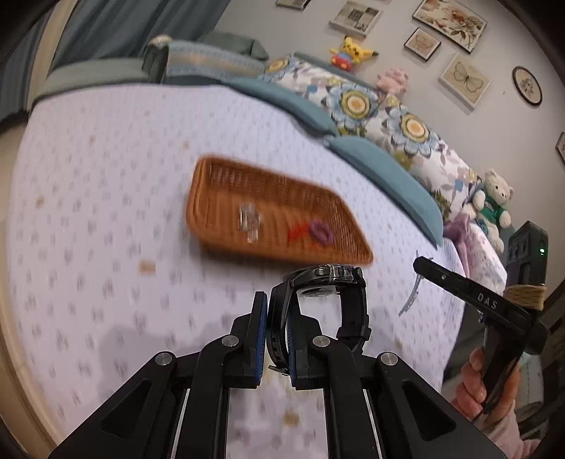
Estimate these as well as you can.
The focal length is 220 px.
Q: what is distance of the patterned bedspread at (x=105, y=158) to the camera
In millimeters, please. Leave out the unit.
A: 282
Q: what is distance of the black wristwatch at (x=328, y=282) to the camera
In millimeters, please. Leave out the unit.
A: 116
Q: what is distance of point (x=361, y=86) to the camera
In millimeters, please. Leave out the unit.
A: 910
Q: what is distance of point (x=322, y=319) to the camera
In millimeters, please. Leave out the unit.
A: 286
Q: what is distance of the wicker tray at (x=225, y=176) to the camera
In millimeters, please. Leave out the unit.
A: 351
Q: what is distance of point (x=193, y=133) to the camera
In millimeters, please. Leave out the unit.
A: 473
